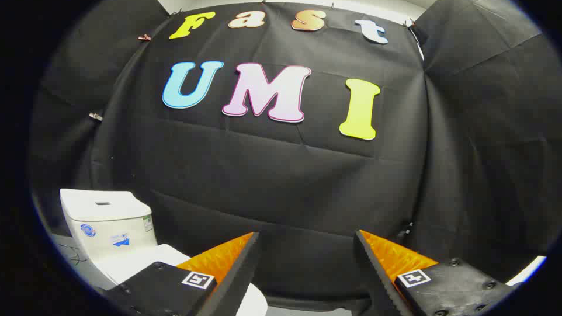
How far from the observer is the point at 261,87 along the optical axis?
2.732 ft

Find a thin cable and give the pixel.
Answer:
(71,254)

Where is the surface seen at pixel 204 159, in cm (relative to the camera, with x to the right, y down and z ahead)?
(-33.6, 1.0, 79.7)

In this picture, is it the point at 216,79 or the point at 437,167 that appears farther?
the point at 216,79

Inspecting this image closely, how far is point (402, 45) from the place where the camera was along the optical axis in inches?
35.02

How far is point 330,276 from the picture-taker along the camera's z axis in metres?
0.663

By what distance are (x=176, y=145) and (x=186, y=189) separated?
0.243 metres

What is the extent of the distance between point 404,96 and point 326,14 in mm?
882

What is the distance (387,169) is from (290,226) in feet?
1.646

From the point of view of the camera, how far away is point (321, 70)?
2.770 ft

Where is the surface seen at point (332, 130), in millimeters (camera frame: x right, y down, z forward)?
(215, -134, 783)

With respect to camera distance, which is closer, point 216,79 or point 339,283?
point 339,283

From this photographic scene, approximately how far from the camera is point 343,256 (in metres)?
0.680

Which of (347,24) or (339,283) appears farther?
(347,24)

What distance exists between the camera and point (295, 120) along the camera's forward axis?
0.795 meters

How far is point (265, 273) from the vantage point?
0.684m

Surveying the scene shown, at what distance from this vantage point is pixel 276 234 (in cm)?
71.8

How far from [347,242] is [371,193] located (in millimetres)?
261
